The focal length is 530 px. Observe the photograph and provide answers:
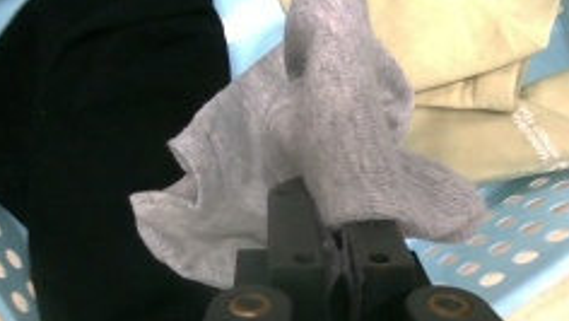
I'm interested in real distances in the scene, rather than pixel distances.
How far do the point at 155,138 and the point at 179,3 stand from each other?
0.055 m

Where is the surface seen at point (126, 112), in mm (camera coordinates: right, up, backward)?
(-65, 20, -214)

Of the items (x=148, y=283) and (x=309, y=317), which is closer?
(x=309, y=317)

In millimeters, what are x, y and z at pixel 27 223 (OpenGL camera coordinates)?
(-103, -25, -206)

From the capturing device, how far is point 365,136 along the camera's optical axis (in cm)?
9.5

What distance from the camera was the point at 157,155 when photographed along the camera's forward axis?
21.8 centimetres

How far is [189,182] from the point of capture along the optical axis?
21.5 cm

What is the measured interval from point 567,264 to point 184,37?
0.537ft

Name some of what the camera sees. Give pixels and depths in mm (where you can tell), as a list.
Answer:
- yellow-green sock (471, 54): 237 mm
- black sock (83, 117): 210 mm
- grey sock (326, 126)

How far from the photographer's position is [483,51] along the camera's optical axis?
237 millimetres

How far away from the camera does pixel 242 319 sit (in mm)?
67

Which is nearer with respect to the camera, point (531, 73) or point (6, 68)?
point (6, 68)

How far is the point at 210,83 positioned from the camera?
221 millimetres

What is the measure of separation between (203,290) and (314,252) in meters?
0.148

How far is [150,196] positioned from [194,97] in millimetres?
45

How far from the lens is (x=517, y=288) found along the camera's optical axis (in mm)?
173

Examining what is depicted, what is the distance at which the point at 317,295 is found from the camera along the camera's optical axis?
0.263 feet

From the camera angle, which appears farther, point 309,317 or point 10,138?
point 10,138
